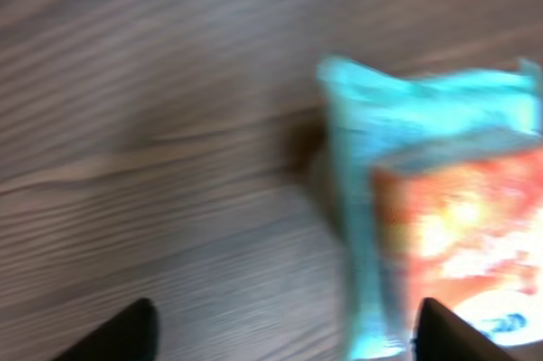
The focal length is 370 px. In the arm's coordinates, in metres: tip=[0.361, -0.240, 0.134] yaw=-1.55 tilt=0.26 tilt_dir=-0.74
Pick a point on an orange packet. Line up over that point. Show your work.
Orange packet: at (475, 190)
Spot straight below the gripper: (238, 186)
Gap right in the picture ≈ 0.057 m
Gap up in the picture ≈ 0.031 m
Picture right, in the arm's axes = (cos(yaw), sin(yaw)) = (cos(-1.55), sin(-1.55)) = (0.021, -1.000)
Picture up, in the arm's axes = (-sin(yaw), cos(yaw)) = (1.000, 0.021)
Move = gap right × picture right + gap up × picture up = 0.057 × (0.021, -1.000) + 0.031 × (1.000, 0.021) = (0.032, -0.056) m
New position = tip + move = (0.361, -0.240) + (0.032, -0.056) = (0.393, -0.296) m
Length of the move = √(0.032² + (-0.056)²) = 0.064 m
Lined up before the move (within 0.02 m)? 0.064 ≥ 0.02, so no
